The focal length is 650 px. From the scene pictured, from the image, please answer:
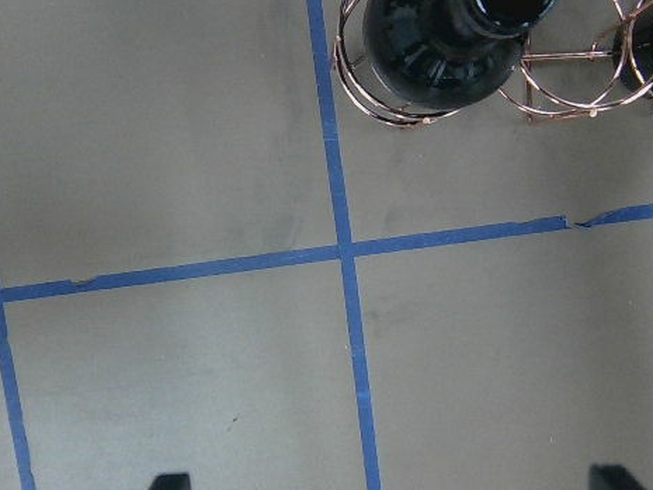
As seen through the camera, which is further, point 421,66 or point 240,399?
point 240,399

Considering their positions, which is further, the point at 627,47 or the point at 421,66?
the point at 627,47

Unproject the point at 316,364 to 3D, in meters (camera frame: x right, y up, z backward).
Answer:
(-0.007, -0.084, -0.458)

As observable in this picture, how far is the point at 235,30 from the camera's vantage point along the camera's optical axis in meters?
0.43

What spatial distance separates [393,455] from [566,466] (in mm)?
126

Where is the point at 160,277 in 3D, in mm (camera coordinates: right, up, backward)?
(-114, -22, -451)

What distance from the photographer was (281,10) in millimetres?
429

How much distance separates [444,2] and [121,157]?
284mm

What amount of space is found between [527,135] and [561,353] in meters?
0.15

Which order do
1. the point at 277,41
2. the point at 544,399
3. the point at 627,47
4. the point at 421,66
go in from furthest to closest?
1. the point at 544,399
2. the point at 277,41
3. the point at 627,47
4. the point at 421,66

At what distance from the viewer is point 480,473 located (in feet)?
1.53

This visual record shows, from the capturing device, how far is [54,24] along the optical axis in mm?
431

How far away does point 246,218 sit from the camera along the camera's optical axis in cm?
44.6

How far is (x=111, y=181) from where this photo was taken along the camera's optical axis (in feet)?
1.46

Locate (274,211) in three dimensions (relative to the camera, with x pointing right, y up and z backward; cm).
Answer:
(-3.6, 2.3, -44.5)

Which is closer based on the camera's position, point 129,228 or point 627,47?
point 627,47

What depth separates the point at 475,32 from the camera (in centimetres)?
21.2

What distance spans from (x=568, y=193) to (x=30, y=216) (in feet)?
1.21

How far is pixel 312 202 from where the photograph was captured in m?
0.45

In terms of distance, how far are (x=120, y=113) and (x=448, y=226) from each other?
23.5cm

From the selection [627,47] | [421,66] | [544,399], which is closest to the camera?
[421,66]

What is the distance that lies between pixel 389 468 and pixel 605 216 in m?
0.23

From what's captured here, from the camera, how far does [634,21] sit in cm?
37.6
